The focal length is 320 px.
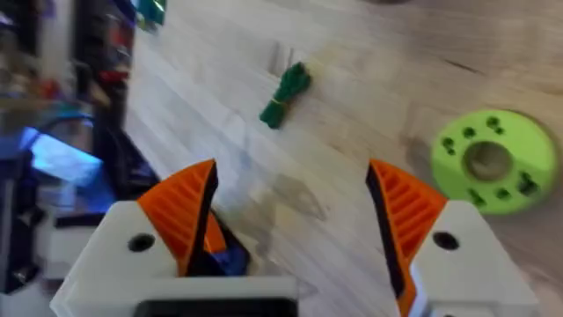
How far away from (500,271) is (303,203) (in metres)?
0.352

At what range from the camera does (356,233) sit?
39.0cm

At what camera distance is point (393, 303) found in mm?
362

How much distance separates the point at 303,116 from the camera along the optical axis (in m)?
0.436

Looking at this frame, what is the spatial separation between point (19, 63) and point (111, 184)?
3.407 meters

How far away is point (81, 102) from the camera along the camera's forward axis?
5.474ft

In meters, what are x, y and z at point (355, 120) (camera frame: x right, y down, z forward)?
(0.083, -0.039, 0.377)

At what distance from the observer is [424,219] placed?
0.413 ft

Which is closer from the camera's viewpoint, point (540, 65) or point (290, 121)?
point (540, 65)

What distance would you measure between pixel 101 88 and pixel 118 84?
0.168 metres

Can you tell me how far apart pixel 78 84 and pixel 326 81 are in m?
1.627

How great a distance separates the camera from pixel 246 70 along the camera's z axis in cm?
52.2

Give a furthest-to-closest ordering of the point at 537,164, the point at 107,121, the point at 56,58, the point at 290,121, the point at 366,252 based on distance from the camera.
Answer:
the point at 56,58 → the point at 107,121 → the point at 290,121 → the point at 366,252 → the point at 537,164

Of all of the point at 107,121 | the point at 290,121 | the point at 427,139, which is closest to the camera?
the point at 427,139

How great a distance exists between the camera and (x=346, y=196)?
1.302 feet

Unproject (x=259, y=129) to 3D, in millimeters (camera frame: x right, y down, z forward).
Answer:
(-40, -38, 506)

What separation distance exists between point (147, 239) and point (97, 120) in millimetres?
1567

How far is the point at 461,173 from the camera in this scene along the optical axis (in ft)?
0.931

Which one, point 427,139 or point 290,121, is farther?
point 290,121

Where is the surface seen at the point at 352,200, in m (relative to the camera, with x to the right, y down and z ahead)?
(0.081, 0.057, 0.391)

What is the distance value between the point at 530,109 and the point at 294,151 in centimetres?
27.2

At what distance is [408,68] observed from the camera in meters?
0.326
